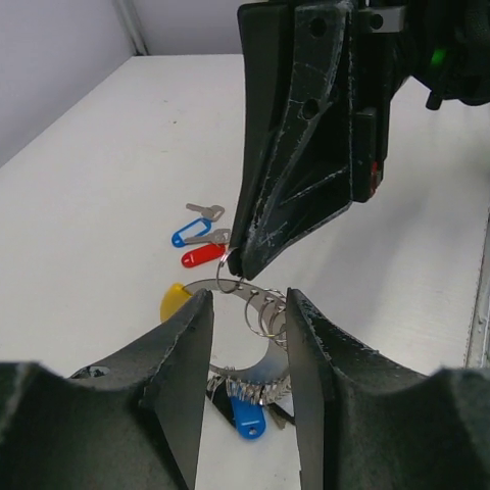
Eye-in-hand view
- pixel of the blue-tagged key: [248, 417]
